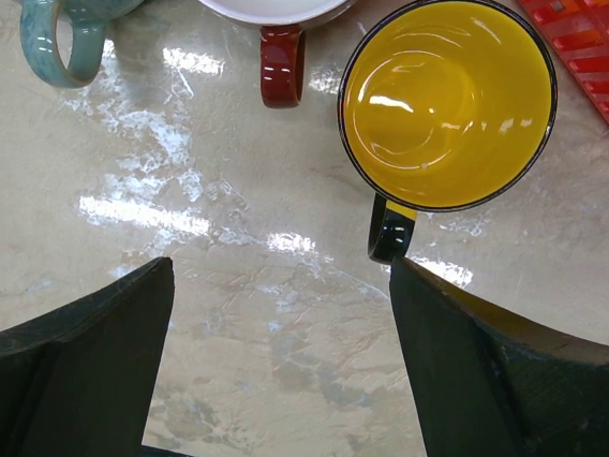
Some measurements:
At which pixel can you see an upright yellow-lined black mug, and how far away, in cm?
(448,102), 24.4 cm

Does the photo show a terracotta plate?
nope

